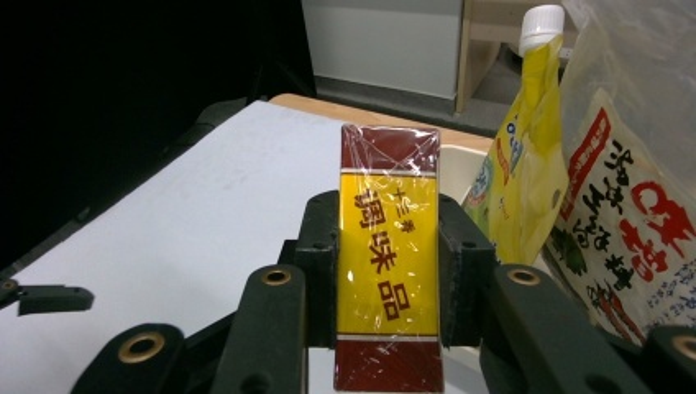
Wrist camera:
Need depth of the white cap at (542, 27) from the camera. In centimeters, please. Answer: 18.4 cm
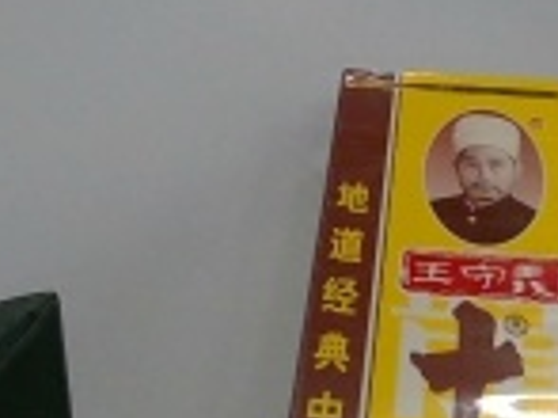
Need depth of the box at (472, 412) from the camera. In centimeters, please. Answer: 12.3 cm
